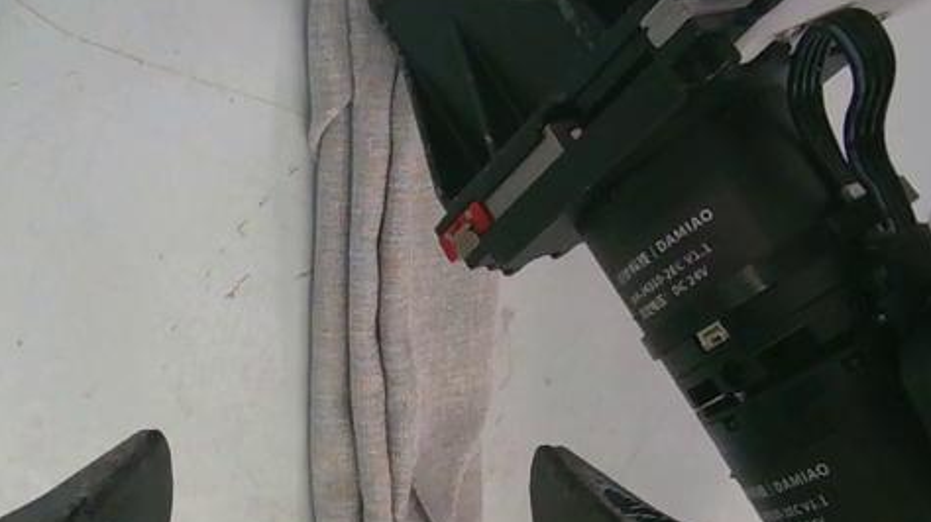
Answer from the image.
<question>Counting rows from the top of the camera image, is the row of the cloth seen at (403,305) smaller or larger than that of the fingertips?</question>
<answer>Smaller.</answer>
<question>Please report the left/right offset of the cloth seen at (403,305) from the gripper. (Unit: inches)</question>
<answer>Right by 0.7 in.</answer>
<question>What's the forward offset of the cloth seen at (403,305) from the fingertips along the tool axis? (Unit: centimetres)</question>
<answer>13.1 cm.</answer>
